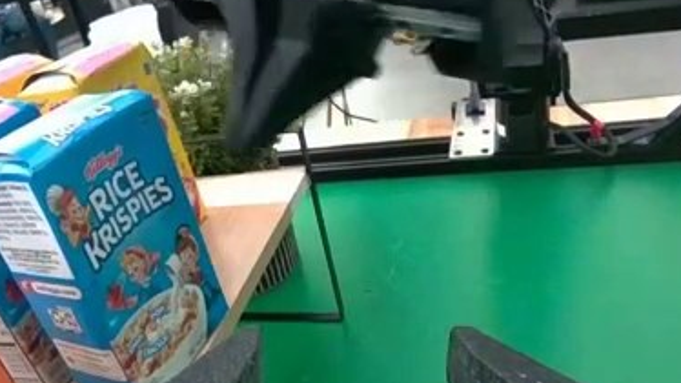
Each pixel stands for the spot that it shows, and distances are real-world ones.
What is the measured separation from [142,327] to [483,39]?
0.602 feet

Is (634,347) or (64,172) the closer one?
(64,172)

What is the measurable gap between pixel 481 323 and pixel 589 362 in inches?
3.34

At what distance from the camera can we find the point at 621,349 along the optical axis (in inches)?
16.73

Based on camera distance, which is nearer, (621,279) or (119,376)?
(119,376)

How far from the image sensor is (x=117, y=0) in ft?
15.102

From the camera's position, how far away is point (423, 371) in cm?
43.8

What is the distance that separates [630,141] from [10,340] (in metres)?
0.615

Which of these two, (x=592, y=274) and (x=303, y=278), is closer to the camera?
(x=592, y=274)

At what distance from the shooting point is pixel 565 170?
0.660m

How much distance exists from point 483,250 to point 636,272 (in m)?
0.128

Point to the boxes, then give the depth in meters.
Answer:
[108,252], 0.225 meters

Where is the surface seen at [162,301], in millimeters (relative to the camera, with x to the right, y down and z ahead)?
(-79, 49, 254)

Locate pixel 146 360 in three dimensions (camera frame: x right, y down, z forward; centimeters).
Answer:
(-8.3, 7.2, 24.2)

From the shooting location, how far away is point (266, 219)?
1.264 ft

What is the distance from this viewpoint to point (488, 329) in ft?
1.532

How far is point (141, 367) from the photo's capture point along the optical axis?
0.240 metres

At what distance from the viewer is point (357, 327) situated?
19.52 inches
